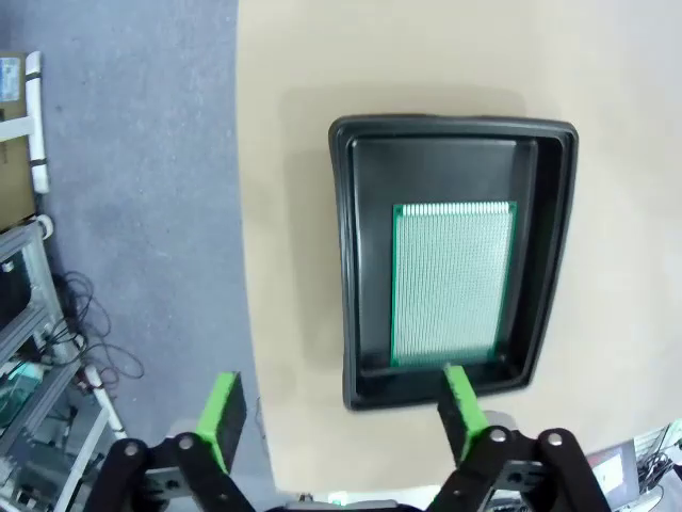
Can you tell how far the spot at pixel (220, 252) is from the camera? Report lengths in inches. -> 45.4 inches
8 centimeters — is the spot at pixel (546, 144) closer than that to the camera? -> no
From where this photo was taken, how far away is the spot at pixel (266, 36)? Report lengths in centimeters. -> 17.9 centimeters
